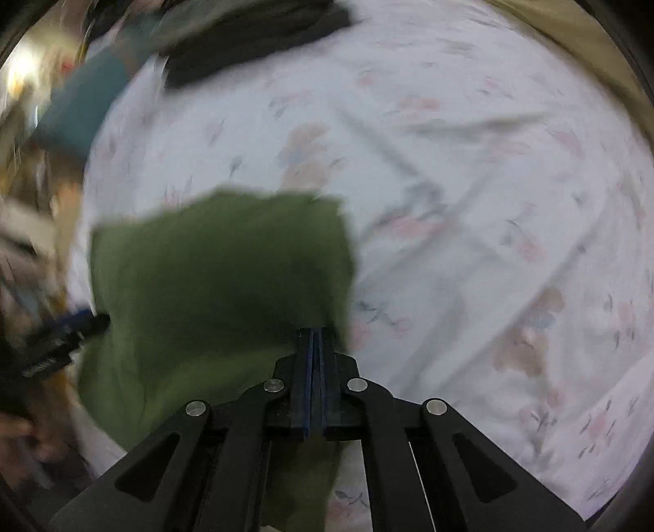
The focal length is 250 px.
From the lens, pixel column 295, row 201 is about 0.12 meters away.
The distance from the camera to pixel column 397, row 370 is 0.14 meters.
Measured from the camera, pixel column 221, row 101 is 0.26 meters away.
